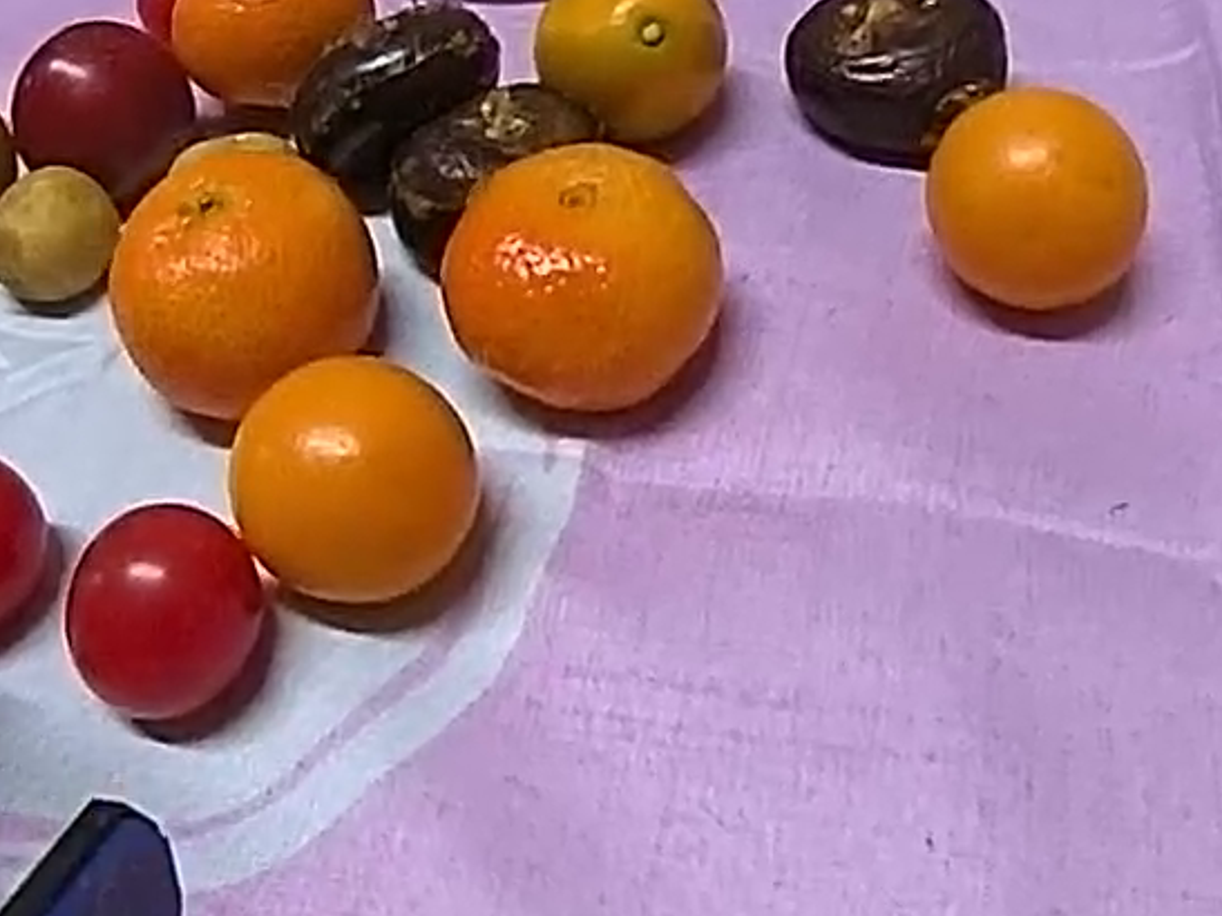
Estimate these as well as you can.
<question>Jaw opening for the orange fruit seen at (579, 282)?</question>
<answer>4.2 centimeters.</answer>
